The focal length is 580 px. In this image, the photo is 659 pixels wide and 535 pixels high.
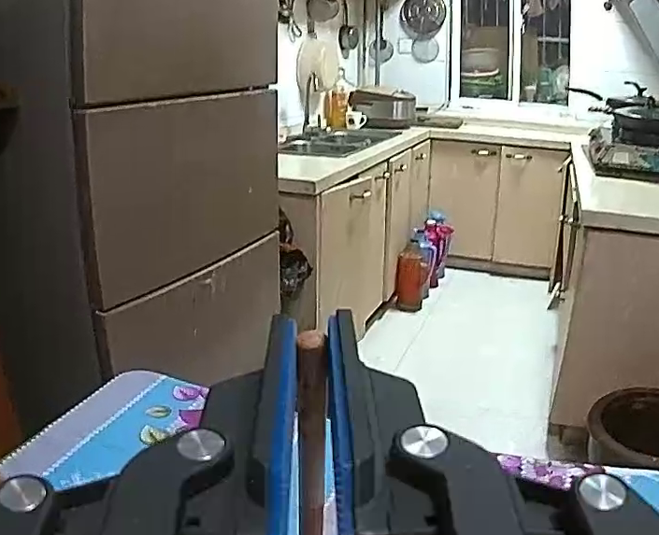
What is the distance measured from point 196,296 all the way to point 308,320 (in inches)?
32.17

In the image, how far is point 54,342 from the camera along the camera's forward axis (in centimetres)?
104.1

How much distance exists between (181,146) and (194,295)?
30.2 cm

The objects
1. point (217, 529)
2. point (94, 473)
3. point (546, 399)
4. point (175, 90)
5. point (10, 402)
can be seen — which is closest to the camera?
point (217, 529)

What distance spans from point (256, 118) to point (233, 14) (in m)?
0.240

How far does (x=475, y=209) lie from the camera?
3.053 metres

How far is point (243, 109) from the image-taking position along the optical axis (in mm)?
1166

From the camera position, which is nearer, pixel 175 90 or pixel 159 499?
pixel 159 499

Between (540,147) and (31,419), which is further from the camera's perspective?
(540,147)

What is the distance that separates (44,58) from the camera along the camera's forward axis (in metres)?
0.833

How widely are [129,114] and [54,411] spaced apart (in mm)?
668

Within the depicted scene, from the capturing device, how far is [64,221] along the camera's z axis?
91.2 cm

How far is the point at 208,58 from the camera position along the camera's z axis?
1.032 metres

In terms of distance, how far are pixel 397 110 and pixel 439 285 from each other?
3.121ft

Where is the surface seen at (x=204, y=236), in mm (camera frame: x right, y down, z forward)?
(-250, -59, 1130)

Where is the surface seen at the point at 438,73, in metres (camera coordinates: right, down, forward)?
(0.670, -1.162, 3.289)

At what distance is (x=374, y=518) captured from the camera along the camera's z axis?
6.8cm

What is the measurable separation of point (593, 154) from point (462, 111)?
1361 millimetres

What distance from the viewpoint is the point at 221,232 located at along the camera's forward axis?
1.176 metres

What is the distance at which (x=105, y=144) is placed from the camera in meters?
0.859

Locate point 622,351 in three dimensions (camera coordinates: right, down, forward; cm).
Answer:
(86.6, 27.1, 154.2)

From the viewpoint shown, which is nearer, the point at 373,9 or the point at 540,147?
the point at 540,147

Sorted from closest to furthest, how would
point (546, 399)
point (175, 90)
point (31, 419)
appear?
point (175, 90) < point (31, 419) < point (546, 399)
